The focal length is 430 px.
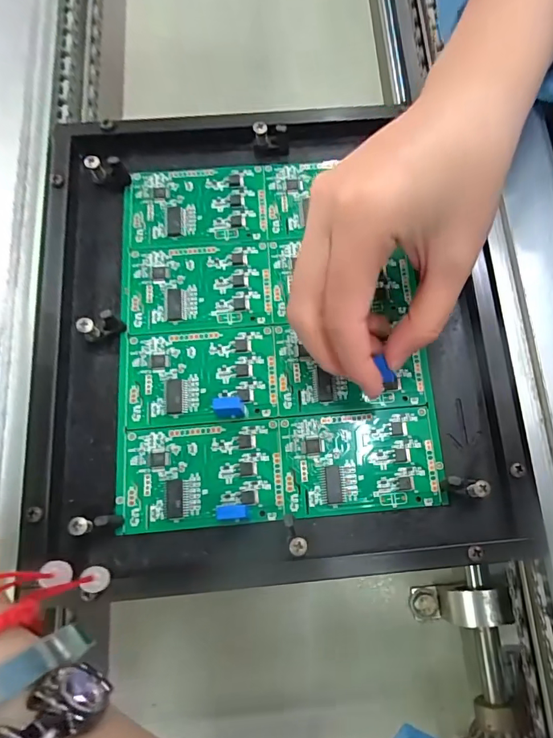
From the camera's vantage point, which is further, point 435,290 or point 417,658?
point 417,658

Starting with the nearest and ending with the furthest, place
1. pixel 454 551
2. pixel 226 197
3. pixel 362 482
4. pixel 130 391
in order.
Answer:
pixel 454 551 → pixel 362 482 → pixel 130 391 → pixel 226 197

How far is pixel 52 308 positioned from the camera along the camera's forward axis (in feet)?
0.823

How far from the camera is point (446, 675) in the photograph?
9.35 inches

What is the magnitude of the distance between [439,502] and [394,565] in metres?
0.037

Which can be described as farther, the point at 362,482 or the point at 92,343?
the point at 92,343

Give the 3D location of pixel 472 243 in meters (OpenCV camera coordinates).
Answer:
(0.079, -0.047, 0.171)

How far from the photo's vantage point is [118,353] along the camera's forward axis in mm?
239

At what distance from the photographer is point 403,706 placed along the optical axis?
235mm

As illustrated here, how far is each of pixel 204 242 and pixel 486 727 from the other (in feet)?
1.020

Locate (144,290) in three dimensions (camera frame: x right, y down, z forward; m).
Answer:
(-0.066, -0.036, 0.252)

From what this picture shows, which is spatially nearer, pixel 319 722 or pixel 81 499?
pixel 81 499

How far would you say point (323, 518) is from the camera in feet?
0.629

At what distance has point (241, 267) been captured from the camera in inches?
9.86

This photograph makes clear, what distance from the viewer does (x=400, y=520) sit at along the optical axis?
18.6cm

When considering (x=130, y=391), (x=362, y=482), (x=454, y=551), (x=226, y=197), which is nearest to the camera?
(x=454, y=551)

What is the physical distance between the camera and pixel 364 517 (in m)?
0.189

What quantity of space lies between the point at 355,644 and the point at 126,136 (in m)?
0.339

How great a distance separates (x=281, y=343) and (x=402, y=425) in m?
0.075

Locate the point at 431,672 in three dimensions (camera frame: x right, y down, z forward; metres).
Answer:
(0.101, 0.200, 0.240)

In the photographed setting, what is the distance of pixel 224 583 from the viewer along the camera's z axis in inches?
7.07

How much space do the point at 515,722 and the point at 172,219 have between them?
13.28 inches

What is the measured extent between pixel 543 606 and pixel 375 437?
11.0 centimetres
